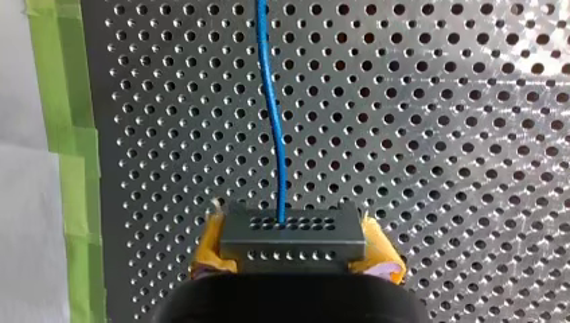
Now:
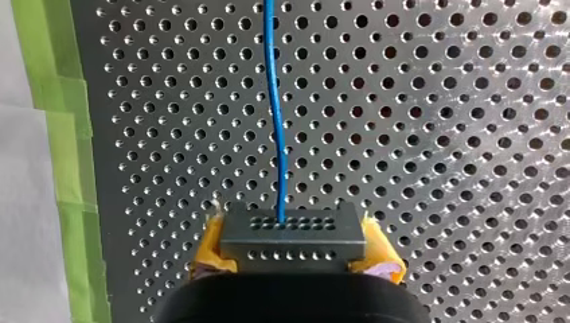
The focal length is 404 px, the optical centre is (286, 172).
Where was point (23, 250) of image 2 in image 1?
[30, 277]
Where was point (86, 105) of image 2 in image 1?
[97, 150]
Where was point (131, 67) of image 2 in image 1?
[138, 120]
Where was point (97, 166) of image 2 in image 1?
[103, 203]
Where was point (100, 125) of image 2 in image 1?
[108, 168]
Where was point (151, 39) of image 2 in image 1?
[157, 97]
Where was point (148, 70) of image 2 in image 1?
[154, 123]
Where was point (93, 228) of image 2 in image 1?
[96, 258]
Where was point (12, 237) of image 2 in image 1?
[20, 264]
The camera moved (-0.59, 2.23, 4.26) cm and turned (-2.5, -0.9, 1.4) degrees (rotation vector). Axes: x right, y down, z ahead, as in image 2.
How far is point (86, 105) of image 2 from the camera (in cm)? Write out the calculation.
Match in image 1: (97, 150)
Lens distortion: small
Corrected for the turn = (97, 150) rotated by (2.5, 0.9, -1.4) degrees = (103, 137)
Disparity in y = 137 - 105 = 32 px
Pixels from centre = 137 - 172 = -35 px
Depth = (focal length * move down - pixels from centre * move ahead) / disparity = (404 * 2.23 - (-35) * 4.26) / 32 = (900.92 - (-149.1)) / 32 = 1050.02 / 32 = 32.8 cm
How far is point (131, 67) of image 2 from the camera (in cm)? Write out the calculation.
Match in image 1: (138, 120)
Lens distortion: small
Corrected for the turn = (138, 120) rotated by (2.5, 0.9, -1.4) degrees = (143, 106)
Disparity in y = 106 - 67 = 39 px
Pixels from centre = 106 - 172 = -66 px
Depth = (focal length * move down - pixels from centre * move ahead) / disparity = (404 * 2.23 - (-66) * 4.26) / 39 = (900.92 - (-281.16)) / 39 = 1182.08 / 39 = 30.3 cm
